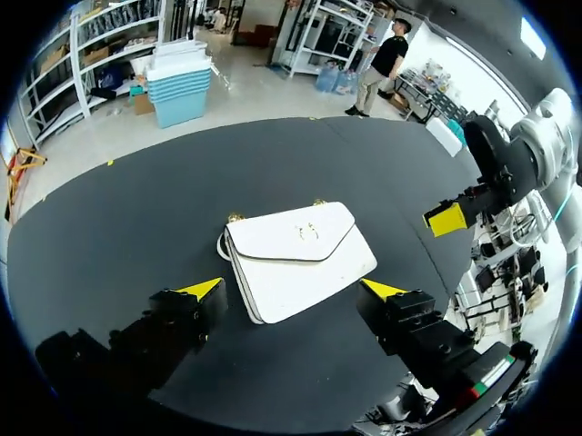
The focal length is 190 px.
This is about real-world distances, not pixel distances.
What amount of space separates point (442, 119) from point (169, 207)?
213.41 inches

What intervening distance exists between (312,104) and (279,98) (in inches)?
18.41

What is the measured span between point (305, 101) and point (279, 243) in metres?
2.688

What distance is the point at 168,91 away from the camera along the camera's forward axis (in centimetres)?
106.1

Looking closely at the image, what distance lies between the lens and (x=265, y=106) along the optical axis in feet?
6.575

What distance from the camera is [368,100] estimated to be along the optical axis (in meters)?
2.329

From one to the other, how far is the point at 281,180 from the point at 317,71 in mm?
3677

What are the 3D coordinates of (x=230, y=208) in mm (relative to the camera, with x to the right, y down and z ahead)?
(-105, -14, 326)

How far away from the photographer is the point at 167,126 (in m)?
1.406

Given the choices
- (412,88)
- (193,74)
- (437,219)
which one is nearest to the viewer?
(437,219)

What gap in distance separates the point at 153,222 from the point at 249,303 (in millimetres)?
217

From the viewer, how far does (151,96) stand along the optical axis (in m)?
1.032

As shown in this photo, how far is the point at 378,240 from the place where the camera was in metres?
0.382

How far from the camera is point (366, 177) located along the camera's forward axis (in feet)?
1.565

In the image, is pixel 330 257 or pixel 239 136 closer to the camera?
pixel 330 257

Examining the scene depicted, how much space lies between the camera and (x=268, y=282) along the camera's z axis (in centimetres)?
21.5

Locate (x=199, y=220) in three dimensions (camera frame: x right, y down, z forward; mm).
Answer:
(-153, 6, 298)

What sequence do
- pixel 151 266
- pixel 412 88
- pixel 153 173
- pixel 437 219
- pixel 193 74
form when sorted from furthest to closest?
pixel 412 88, pixel 193 74, pixel 153 173, pixel 151 266, pixel 437 219

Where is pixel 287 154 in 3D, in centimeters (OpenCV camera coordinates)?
(-0.7, -14.4, 43.5)

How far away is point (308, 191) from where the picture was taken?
395mm

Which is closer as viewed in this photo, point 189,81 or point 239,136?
point 239,136

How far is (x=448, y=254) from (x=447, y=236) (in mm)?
74

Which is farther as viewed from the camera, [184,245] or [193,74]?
[193,74]
